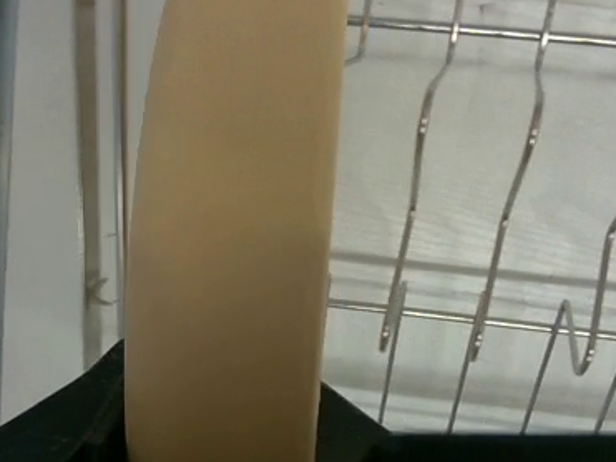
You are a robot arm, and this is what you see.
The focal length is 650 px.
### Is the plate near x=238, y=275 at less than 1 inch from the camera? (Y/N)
N

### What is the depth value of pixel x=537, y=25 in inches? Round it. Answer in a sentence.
Looking through the camera, pixel x=537, y=25 is about 10 inches away.

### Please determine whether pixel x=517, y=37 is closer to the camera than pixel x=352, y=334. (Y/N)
Y

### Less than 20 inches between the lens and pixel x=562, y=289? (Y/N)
Y

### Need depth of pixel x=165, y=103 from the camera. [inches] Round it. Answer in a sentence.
Pixel x=165, y=103 has a depth from the camera of 3 inches.

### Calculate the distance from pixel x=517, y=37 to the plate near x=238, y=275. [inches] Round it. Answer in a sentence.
From pixel x=517, y=37 to the plate near x=238, y=275 it is 8 inches.

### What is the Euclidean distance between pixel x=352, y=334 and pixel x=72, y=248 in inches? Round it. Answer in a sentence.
In the real scene, pixel x=352, y=334 and pixel x=72, y=248 are separated by 5 inches, point to point.

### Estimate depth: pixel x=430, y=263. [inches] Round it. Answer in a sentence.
From where the picture was taken, pixel x=430, y=263 is about 11 inches away.

